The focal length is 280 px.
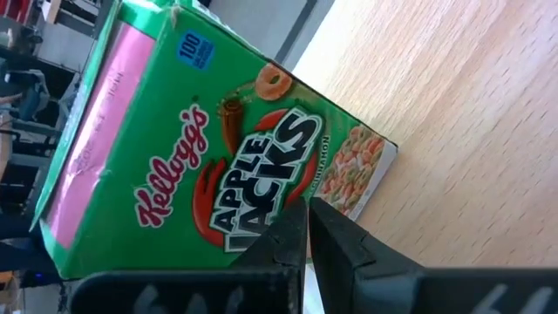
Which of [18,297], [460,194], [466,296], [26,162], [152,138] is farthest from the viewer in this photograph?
[18,297]

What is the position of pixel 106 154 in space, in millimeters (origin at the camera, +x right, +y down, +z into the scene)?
(-50, -1, 80)

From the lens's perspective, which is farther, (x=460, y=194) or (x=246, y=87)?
(x=460, y=194)

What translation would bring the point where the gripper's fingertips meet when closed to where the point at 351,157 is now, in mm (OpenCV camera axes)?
(22, -20, 18)

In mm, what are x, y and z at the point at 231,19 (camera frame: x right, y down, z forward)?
(-354, -993, 1990)

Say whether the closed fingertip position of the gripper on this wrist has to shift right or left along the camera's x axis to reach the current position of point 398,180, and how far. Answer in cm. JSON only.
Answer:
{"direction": "right", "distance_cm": 5.0}

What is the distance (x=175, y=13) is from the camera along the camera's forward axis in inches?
2.81

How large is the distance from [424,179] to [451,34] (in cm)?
7.3

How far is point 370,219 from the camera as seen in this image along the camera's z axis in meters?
0.150

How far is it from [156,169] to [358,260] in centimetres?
6.3

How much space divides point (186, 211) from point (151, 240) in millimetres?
14

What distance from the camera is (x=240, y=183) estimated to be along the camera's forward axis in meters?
0.101

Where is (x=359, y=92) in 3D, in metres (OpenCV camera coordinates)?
(0.046, -0.040, 0.165)

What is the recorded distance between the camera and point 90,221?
0.268 ft

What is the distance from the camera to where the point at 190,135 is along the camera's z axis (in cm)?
8.6

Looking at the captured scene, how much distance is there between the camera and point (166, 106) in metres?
0.080

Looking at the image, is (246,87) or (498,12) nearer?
(246,87)

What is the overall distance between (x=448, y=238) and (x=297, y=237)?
3.59 inches

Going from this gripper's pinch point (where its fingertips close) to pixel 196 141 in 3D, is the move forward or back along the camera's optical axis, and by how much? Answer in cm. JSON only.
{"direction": "back", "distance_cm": 2.2}

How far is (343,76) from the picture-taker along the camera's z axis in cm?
17.2

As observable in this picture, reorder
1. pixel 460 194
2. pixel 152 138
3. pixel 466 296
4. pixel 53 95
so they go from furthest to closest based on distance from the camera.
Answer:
pixel 53 95 > pixel 460 194 > pixel 152 138 > pixel 466 296

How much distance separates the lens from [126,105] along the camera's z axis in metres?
0.078

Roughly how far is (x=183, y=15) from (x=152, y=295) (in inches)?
2.60

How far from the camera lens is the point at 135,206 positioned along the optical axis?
86mm

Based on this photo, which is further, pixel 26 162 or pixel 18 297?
pixel 18 297

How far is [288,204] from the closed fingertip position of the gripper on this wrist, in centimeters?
1.0

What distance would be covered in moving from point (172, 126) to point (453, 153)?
12.2cm
